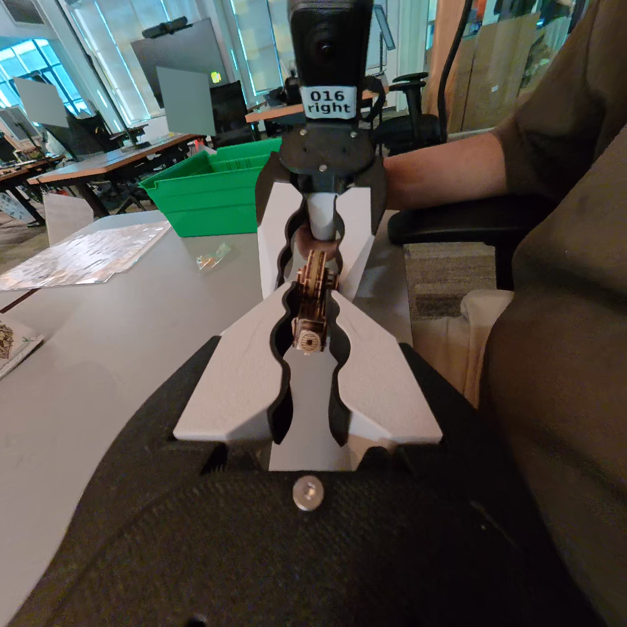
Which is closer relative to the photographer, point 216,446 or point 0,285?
point 216,446

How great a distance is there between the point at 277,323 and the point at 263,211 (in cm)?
11.8

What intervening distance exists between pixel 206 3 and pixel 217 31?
39.5 centimetres

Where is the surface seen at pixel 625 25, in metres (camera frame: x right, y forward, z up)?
(0.209, 0.176, 0.193)

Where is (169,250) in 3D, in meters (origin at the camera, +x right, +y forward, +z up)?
(-0.254, 0.466, 0.111)

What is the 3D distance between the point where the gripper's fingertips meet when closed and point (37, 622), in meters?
0.14

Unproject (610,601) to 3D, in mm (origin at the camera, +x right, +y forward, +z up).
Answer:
(126, 111, -122)

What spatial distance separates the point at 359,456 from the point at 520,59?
4668 mm

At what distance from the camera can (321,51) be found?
15.2cm

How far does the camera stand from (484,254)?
1.47 m

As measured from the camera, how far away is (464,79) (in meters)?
3.05

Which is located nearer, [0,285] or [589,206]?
[589,206]

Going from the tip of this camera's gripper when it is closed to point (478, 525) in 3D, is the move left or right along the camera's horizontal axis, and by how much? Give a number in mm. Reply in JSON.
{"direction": "right", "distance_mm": 29}

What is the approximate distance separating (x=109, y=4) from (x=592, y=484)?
8212mm

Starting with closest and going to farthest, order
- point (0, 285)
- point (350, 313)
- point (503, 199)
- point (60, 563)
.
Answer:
1. point (60, 563)
2. point (350, 313)
3. point (503, 199)
4. point (0, 285)

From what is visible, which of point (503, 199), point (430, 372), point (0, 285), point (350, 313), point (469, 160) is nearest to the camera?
point (430, 372)

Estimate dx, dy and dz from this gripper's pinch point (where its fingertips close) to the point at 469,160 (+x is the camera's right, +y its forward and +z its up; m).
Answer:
(0.181, 0.151, 0.162)

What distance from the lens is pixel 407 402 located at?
72mm

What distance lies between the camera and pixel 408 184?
31.3 cm

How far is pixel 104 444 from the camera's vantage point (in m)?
0.21

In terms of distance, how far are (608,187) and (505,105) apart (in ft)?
14.64

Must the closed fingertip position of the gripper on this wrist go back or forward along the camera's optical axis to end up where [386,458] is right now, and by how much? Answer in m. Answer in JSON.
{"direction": "back", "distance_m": 0.094}

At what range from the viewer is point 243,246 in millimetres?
424

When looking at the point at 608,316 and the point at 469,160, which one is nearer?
the point at 608,316

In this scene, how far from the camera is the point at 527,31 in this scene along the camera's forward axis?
280.3 cm

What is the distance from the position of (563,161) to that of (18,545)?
1.758ft

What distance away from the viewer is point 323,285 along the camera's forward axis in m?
0.14
